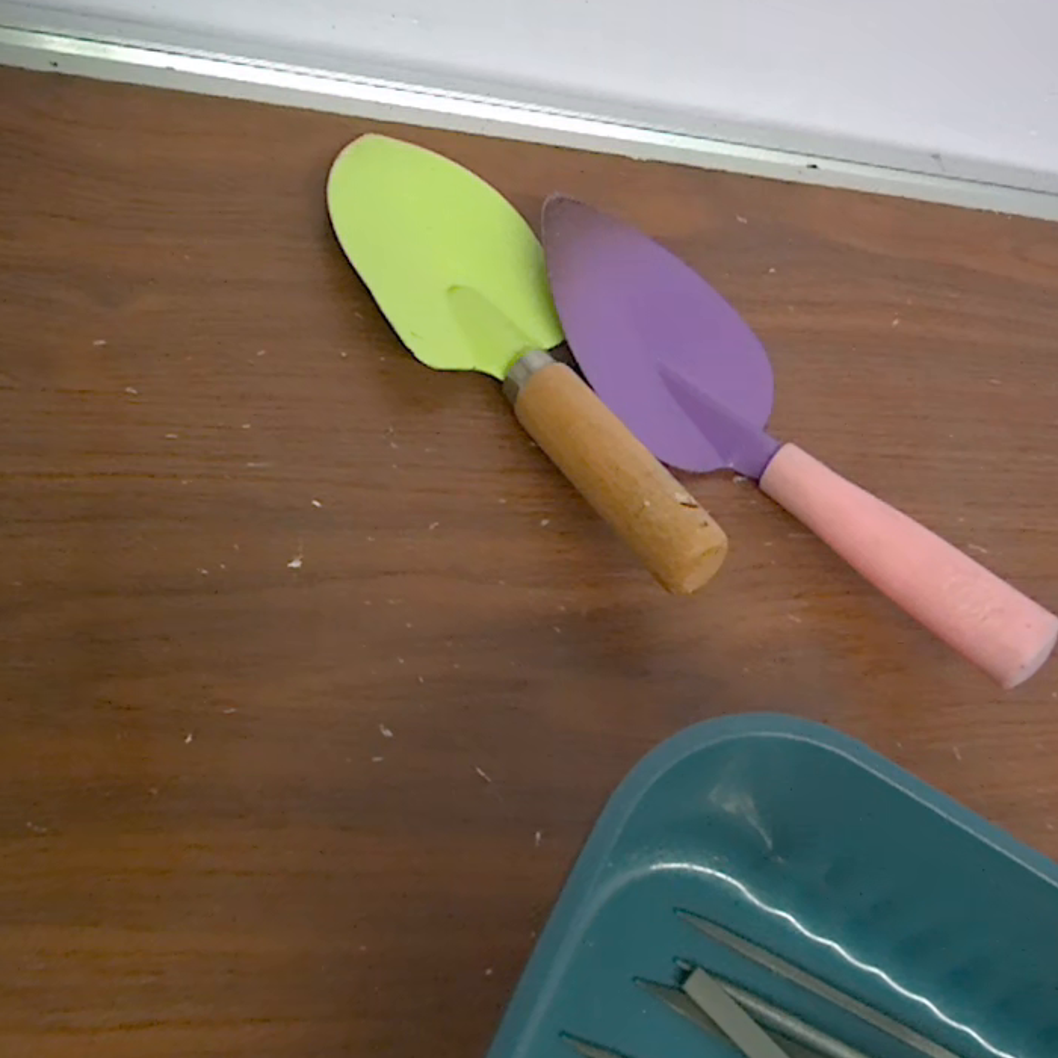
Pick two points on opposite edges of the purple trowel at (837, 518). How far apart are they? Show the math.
Physical size ≈ 20.6 cm
Edge pixels: (542, 235), (1011, 685)
Apparent size = √((1011 - 542)² + (685 - 235)²) = 650 px
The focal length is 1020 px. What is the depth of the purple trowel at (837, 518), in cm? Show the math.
Depth = focal length × physical size / apparent size = 1020 × 20.6 / 650 = 32.3 cm
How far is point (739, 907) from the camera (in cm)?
27.9
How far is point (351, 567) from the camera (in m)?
0.294
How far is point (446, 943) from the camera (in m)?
0.260
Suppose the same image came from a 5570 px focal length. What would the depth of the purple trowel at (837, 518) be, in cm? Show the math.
Depth = focal length × physical size / apparent size = 5570 × 20.6 / 650 = 176.5 cm
